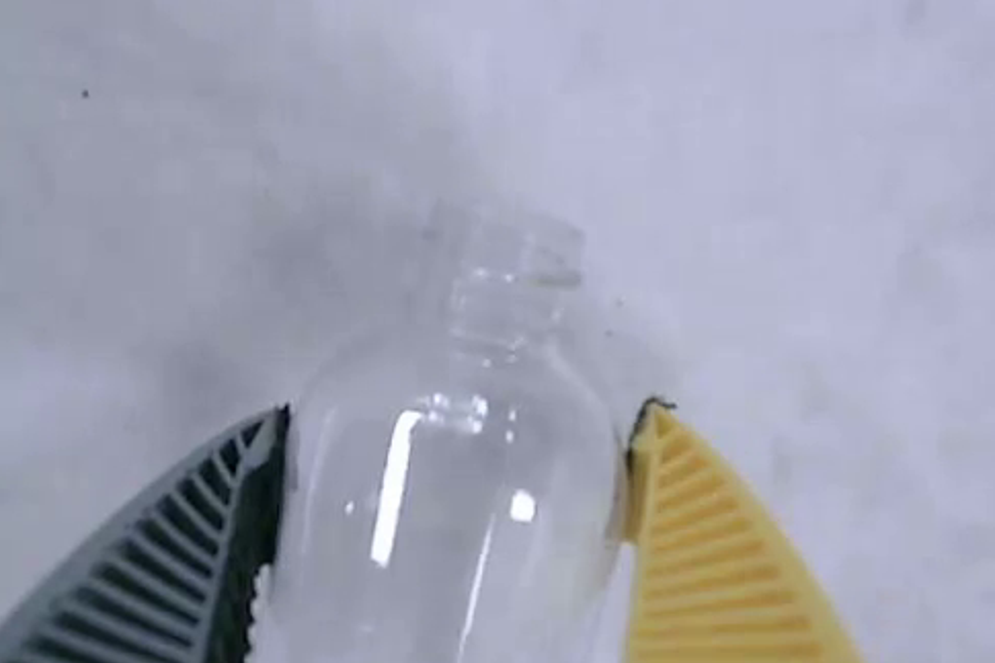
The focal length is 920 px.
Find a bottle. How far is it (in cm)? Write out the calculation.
Position in the image: (450, 536)
Edge pixels: (291, 482), (618, 524)
Size in pixels = sqrt((618 - 291)^2 + (524 - 482)^2) = 330 px
Real size: about 4.2 cm
Depth = focal length * real size / size in pixels = 920 * 4.2 / 330 = 11.7 cm
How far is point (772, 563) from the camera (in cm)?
9.6
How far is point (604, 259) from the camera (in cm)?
12.9
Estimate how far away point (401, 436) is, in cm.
11.6
